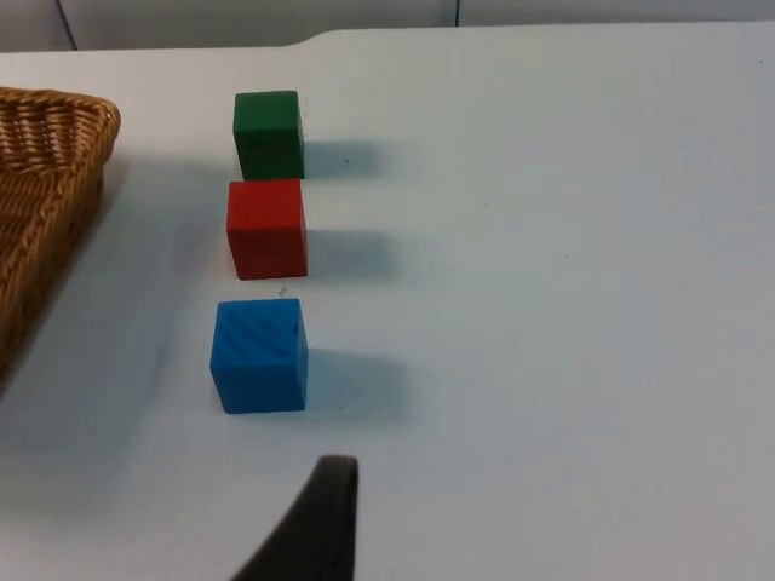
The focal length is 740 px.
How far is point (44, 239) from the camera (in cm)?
48.5
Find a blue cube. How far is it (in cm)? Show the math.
Location: (259, 339)
Endpoints: (256, 300), (261, 411)
Apparent span = √((261 - 256)² + (411 - 300)²) = 111 px
True span ≈ 6.7 cm
Distance from the camera = focal length × true span / apparent span = 740 × 6.7 / 111 = 44.7 cm
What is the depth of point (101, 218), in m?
0.573
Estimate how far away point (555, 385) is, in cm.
46.2
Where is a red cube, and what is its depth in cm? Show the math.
Location: (264, 217)
Endpoints: (263, 180), (269, 277)
Apparent span = √((269 - 263)² + (277 - 180)²) = 97 px
True span ≈ 6.8 cm
Distance from the camera = focal length × true span / apparent span = 740 × 6.8 / 97 = 51.9 cm
